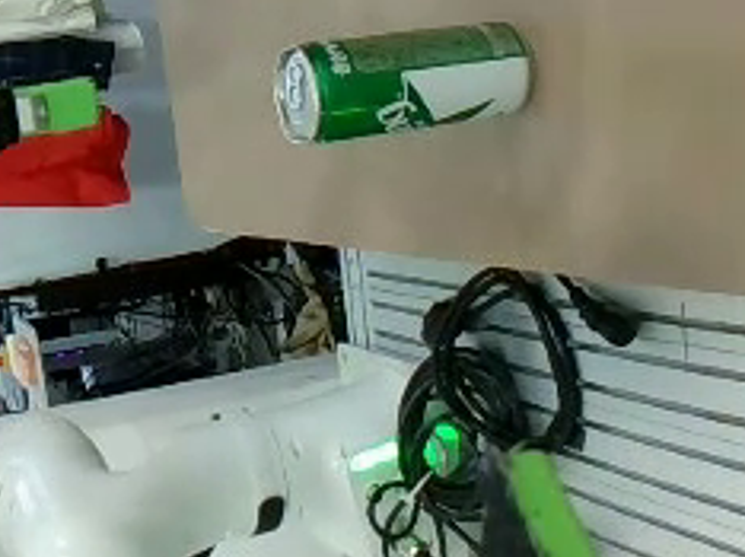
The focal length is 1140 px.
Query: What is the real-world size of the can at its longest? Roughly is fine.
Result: 14 centimeters
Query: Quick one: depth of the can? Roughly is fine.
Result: 57 centimeters
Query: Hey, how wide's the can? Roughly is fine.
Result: 5 centimeters
